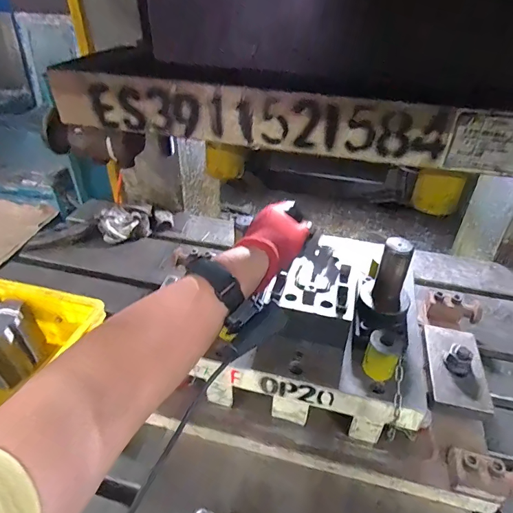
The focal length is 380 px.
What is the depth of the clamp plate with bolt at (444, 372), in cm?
60.2
